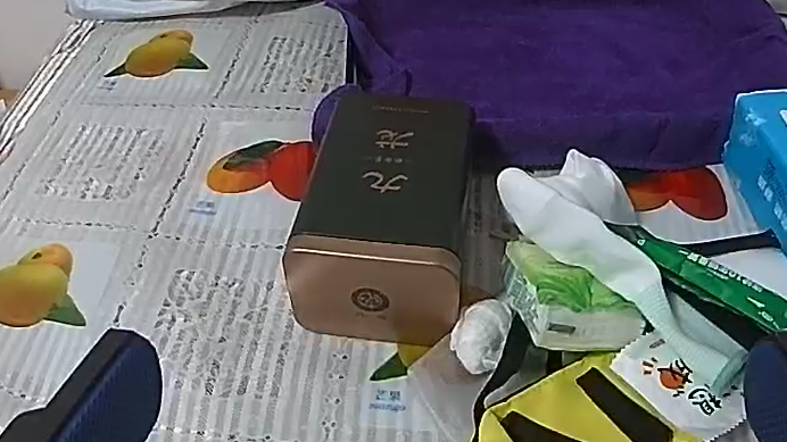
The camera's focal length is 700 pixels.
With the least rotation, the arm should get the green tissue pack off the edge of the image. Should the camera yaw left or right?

left

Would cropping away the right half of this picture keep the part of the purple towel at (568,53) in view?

no

